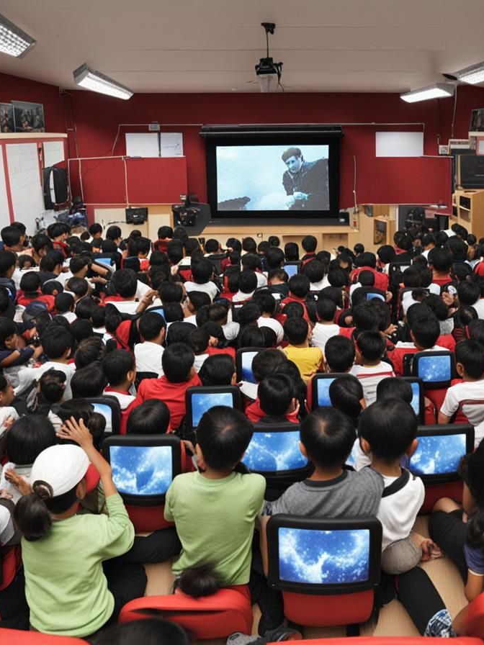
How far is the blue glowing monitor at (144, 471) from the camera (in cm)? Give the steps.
Endpoints: (110, 465), (172, 465)
Physical size ≈ 26.4 cm
Size in the image = 172 − 110 = 62 px
Focal length ≈ 560 px
Distance = focal length × physical size ÷ size in the image = 560 × 26.4 ÷ 62 = 238.5 cm
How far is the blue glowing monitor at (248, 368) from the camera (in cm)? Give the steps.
Endpoints: (249, 350), (247, 382)
Physical size ≈ 19.7 cm
Size in the image = √((249 − 247)² + (382 − 350)²) = 32 px
Distance = focal length × physical size ÷ size in the image = 560 × 19.7 ÷ 32 = 344.8 cm
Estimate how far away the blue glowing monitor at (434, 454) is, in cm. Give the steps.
Endpoints: (412, 455), (465, 454)
Physical size ≈ 23.5 cm
Size in the image = √((465 − 412)² + (455 − 454)²) = 53 px
Distance = focal length × physical size ÷ size in the image = 560 × 23.5 ÷ 53 = 248.3 cm
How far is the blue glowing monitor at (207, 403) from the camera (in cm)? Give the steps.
Endpoints: (190, 404), (233, 404)
Physical size ≈ 22.3 cm
Size in the image = 233 − 190 = 43 px
Distance = focal length × physical size ÷ size in the image = 560 × 22.3 ÷ 43 = 290.4 cm
